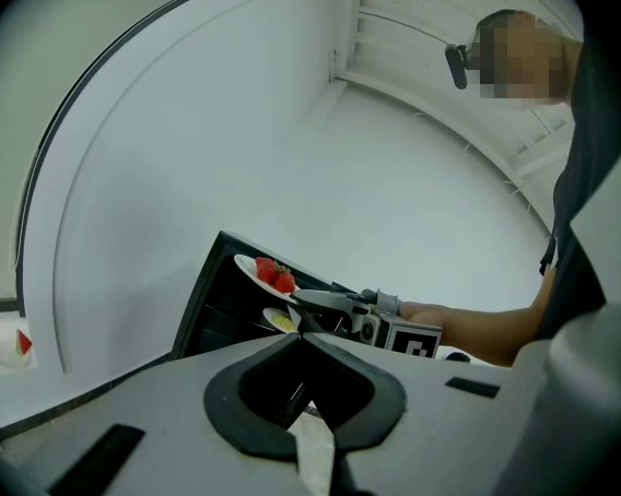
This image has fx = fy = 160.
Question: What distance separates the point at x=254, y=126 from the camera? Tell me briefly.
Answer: From the viewpoint of this photo, the point at x=254, y=126 is 70.7 centimetres away.

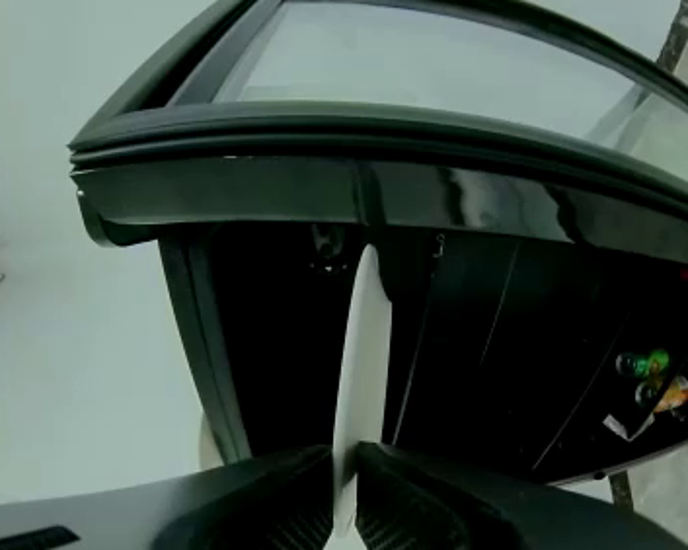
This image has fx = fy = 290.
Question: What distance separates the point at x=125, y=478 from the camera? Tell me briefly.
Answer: From the viewpoint of this photo, the point at x=125, y=478 is 57.2 centimetres away.

